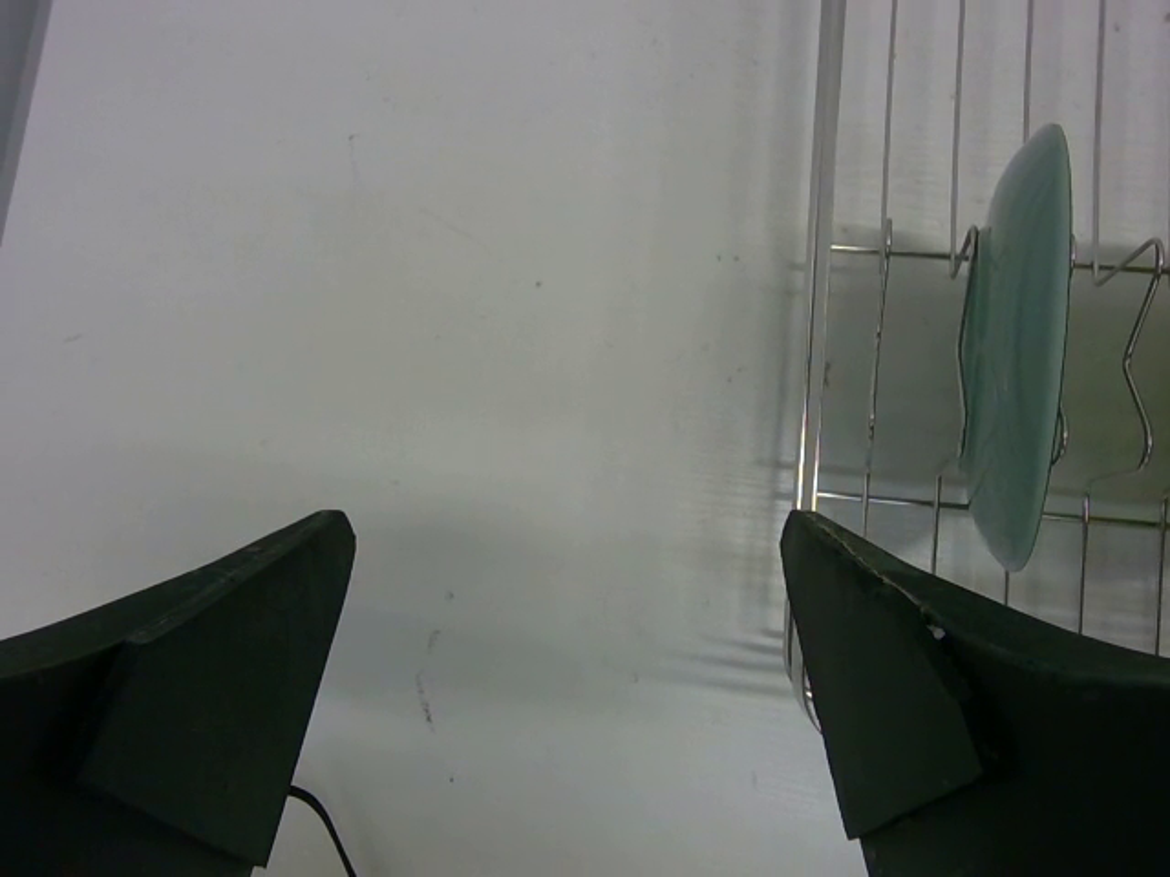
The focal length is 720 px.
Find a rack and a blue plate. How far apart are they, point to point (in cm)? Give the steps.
Rack: at (823, 254), depth ~ 33.2 cm
Blue plate: at (1017, 282), depth ~ 19.4 cm
Gap across the image ~ 4.6 cm
Depth gap = 33.2 - 19.4 = 13.8 cm
Total distance = sqrt(gap across the image**2 + depth gap**2) = sqrt(4.6**2 + 13.8**2) = 14.5 cm
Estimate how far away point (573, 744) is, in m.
0.32
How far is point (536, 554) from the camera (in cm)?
33.1
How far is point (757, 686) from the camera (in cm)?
31.7
